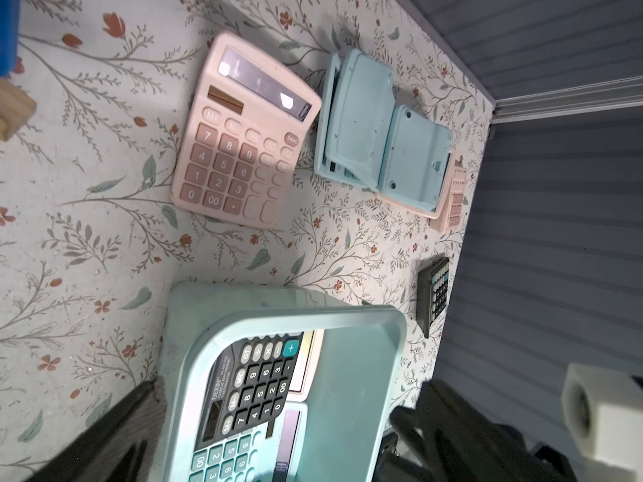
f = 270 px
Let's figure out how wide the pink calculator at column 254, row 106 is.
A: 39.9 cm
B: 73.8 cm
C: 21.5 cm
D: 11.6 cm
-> D: 11.6 cm
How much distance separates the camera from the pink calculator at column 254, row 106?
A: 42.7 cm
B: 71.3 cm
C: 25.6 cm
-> C: 25.6 cm
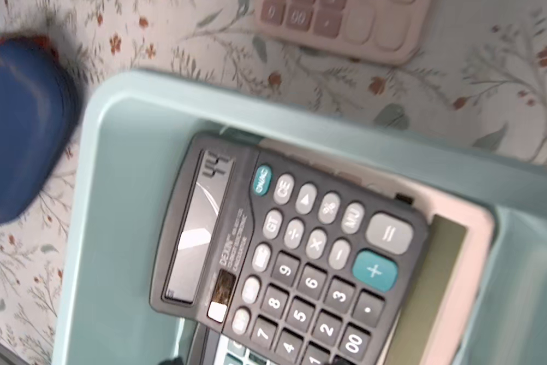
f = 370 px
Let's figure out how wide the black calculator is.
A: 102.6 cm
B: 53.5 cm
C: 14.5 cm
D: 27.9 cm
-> C: 14.5 cm
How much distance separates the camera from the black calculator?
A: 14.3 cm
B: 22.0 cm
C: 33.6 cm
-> B: 22.0 cm
